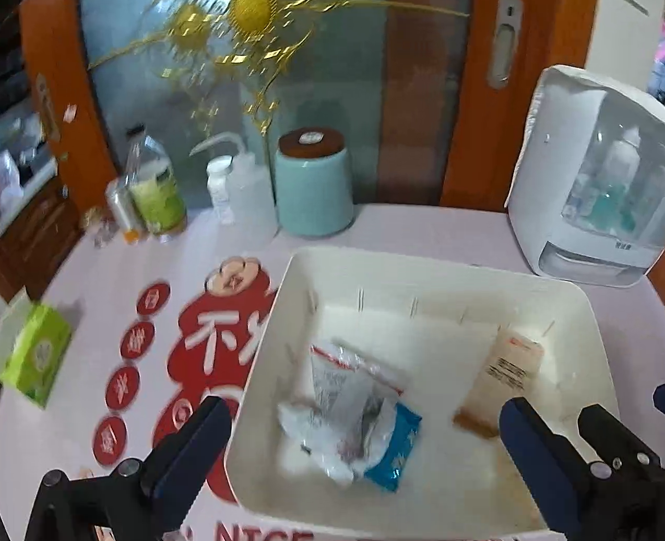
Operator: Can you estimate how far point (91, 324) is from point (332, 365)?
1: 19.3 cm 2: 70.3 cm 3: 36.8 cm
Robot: 3
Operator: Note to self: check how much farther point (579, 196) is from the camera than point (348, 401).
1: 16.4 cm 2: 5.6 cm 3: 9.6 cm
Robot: 2
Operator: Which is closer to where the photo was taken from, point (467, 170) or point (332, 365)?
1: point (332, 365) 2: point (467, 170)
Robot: 1
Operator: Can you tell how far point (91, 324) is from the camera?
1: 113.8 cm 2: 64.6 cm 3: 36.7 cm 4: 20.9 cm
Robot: 3
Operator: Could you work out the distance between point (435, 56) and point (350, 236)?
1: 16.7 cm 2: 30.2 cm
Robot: 2
